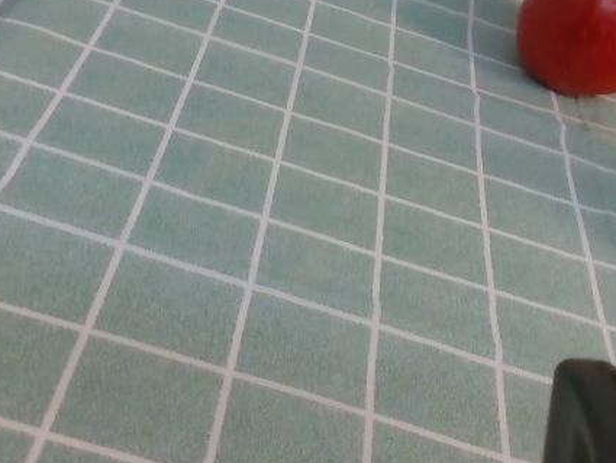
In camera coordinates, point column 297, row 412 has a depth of 277 mm.
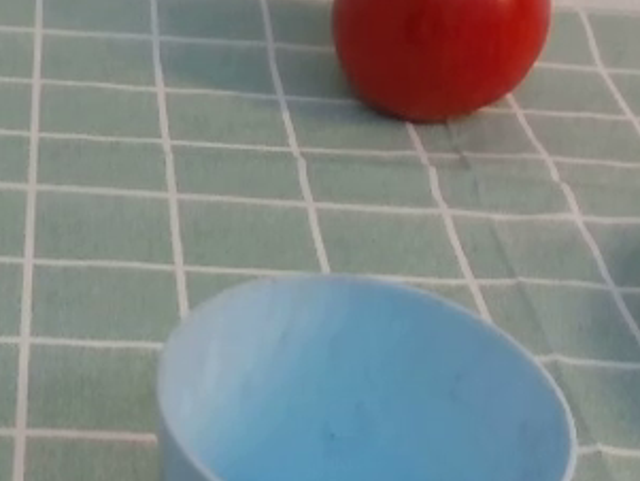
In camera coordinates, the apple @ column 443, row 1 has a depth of 471 mm.
